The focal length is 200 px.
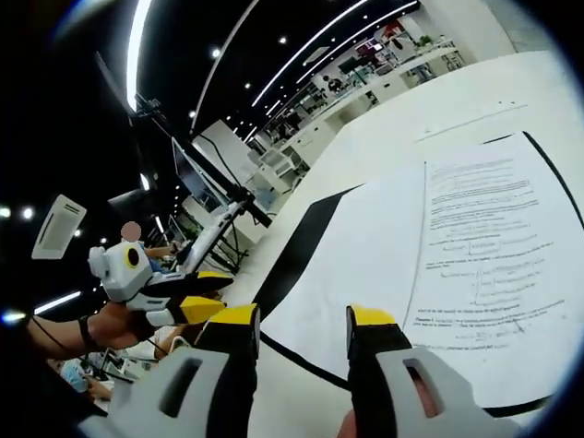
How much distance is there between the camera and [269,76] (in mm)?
4268

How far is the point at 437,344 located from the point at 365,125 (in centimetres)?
76.0

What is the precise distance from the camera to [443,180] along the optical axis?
0.191 meters

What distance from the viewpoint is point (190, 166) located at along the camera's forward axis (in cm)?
44.5

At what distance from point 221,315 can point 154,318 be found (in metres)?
0.160

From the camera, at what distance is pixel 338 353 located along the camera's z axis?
0.480ft

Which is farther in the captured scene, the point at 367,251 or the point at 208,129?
the point at 208,129

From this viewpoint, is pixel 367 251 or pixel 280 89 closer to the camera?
pixel 367 251

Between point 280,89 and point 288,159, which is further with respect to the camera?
point 280,89

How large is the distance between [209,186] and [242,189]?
20.3 cm

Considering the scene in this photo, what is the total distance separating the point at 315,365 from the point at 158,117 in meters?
0.779

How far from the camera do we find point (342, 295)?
0.661ft

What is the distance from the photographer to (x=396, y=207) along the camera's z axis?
23.7cm

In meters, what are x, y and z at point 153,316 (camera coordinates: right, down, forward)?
(-0.159, 0.109, 0.159)

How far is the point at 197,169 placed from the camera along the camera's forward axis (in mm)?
432

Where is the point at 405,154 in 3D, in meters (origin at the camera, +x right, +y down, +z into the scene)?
(0.219, -0.127, 0.318)

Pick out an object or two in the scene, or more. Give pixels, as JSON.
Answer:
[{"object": "printed page", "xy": [482, 247]}]

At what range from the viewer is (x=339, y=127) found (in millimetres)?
2460
